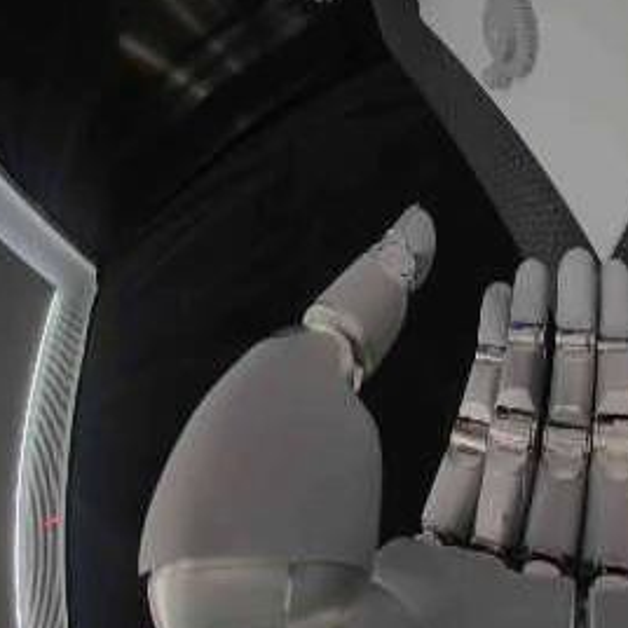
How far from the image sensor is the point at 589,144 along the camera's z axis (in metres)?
0.148

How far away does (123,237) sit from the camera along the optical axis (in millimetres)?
1940

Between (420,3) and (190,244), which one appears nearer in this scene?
(420,3)

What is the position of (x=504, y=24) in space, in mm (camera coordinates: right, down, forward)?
(121, -174, 170)

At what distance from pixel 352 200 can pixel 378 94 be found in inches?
24.04

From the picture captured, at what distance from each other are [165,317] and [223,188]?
0.580 metres

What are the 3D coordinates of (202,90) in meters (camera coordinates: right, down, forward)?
(-0.667, -0.991, 1.660)

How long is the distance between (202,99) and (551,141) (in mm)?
1913

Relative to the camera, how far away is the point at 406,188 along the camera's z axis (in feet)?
3.440

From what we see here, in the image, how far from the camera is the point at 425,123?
1.178 metres

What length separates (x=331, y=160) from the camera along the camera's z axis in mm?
1288

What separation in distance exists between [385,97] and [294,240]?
749 millimetres

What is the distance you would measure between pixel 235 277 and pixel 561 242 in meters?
1.104

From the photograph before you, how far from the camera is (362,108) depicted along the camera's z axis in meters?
1.399

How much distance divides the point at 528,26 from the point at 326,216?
990mm

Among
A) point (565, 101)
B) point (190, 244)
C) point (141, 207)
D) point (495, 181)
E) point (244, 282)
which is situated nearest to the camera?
point (565, 101)

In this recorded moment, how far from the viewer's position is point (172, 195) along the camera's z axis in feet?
6.047

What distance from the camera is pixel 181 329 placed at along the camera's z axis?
1.232 m

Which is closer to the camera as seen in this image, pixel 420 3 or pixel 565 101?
pixel 565 101

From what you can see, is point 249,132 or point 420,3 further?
point 249,132

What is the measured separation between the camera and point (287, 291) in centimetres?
105.6

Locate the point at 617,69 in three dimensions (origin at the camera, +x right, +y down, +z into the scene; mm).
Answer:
(149, -115, 101)

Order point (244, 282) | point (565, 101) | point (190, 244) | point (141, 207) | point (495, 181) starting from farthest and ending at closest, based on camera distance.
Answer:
point (141, 207) → point (190, 244) → point (244, 282) → point (495, 181) → point (565, 101)
